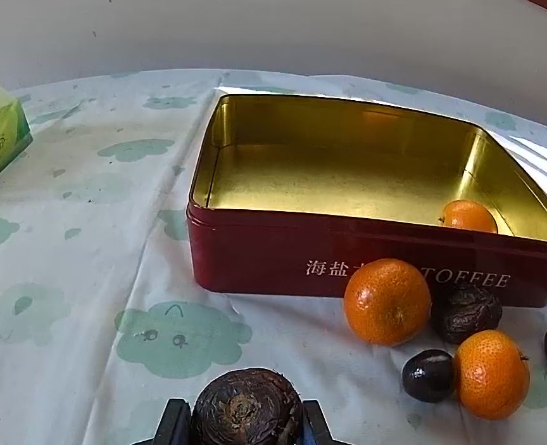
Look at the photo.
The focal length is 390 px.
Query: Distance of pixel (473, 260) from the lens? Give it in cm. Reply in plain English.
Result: The estimated depth of pixel (473, 260) from the camera is 18.7 cm.
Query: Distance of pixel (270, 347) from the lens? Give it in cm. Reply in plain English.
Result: The estimated depth of pixel (270, 347) from the camera is 17.5 cm.
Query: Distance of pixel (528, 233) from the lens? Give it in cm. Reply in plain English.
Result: The estimated depth of pixel (528, 233) from the camera is 24.7 cm.
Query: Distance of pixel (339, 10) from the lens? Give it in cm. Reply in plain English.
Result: The estimated depth of pixel (339, 10) from the camera is 59.6 cm.
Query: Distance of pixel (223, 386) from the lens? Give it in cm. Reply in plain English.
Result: The estimated depth of pixel (223, 386) from the camera is 10.7 cm.
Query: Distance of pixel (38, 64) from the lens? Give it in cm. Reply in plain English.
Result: The estimated depth of pixel (38, 64) from the camera is 65.0 cm.
